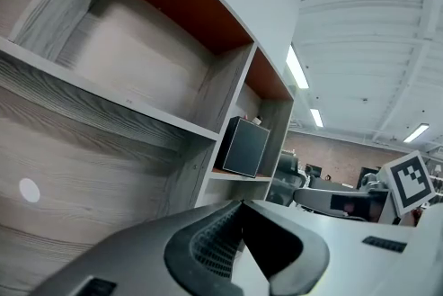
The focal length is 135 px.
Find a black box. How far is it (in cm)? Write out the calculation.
Location: (243, 146)
Opposite edges: (234, 173), (251, 122)
Apparent size = √((251 - 234)² + (173 - 122)²) = 54 px
Actual size ≈ 11.5 cm
Distance from the camera = focal length · actual size / apparent size = 135 · 11.5 / 54 = 28.8 cm
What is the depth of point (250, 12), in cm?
37.6
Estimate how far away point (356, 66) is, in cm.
163.4
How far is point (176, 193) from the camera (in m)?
0.252
